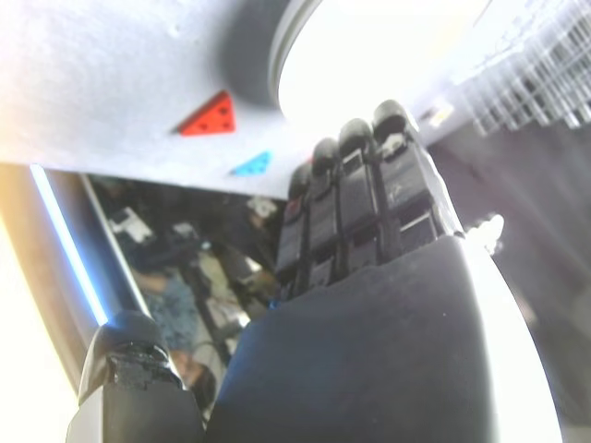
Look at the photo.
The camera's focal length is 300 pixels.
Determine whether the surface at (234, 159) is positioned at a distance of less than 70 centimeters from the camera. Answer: yes
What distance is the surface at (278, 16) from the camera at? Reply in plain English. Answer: From where the picture was taken, the surface at (278, 16) is about 19.7 centimeters away.
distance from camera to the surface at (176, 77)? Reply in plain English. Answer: The range from the camera to the surface at (176, 77) is 20.2 centimeters.
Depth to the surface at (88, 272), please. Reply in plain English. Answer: The distance from the camera to the surface at (88, 272) is 46.7 centimeters.
